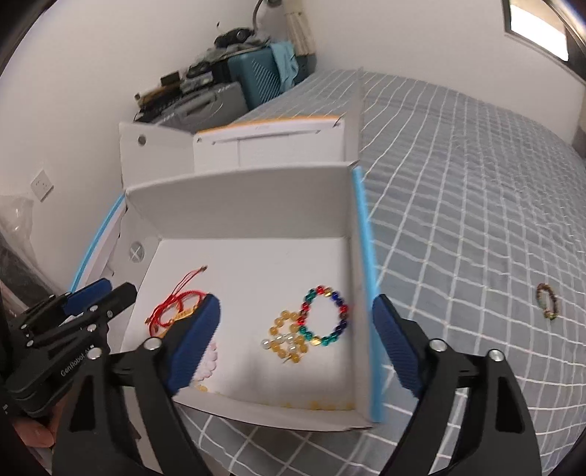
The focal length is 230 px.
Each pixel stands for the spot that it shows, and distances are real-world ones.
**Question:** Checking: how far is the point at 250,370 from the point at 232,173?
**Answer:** 223 millimeters

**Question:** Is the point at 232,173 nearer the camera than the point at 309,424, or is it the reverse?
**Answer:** The point at 309,424

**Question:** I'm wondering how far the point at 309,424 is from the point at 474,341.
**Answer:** 218 millimeters

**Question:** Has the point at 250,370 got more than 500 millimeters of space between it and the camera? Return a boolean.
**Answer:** False

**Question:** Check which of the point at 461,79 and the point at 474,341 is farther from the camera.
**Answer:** The point at 461,79

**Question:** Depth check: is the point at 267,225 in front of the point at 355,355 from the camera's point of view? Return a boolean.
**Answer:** False

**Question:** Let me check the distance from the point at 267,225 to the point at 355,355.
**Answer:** 201 millimeters

